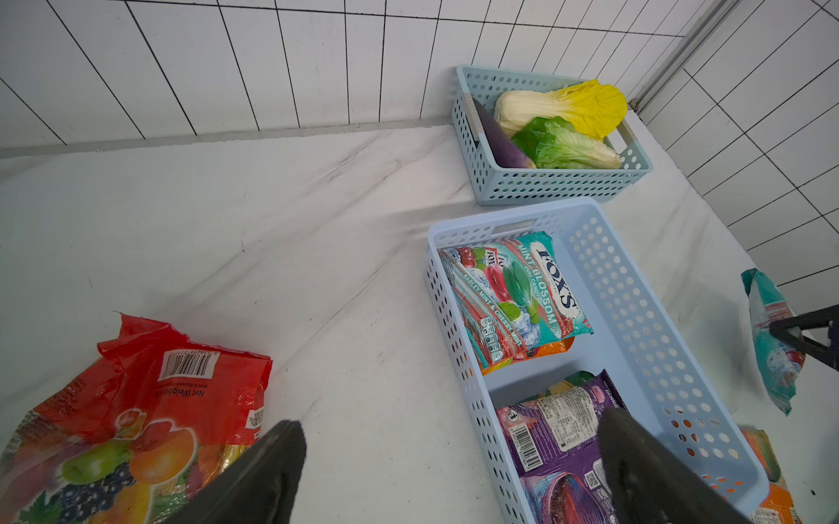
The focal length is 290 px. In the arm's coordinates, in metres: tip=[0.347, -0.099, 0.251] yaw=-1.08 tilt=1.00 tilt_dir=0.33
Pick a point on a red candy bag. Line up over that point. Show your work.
Red candy bag: at (112, 453)
Where the gripper would land: (375, 437)
Gap right in the image: about -0.180 m
Gap up in the image: about -0.010 m
Image right, in the arm's axes = (cos(yaw), sin(yaw)) = (cos(-1.08), sin(-1.08)) = (0.471, -0.882)
Image up, in the arm's axes = (-sin(yaw), cos(yaw)) = (0.882, 0.471)
Move = gap right * image right + gap up * image up = -0.180 * (0.471, -0.882) + (-0.010) * (0.882, 0.471) = (-0.094, 0.154) m
New position = tip + move = (0.347, -0.099) + (-0.094, 0.154) = (0.253, 0.055) m
Length of the move = sqrt((-0.094)^2 + 0.154^2) = 0.180 m
Lined up already (within 0.02 m)? 0.180 >= 0.02, so no
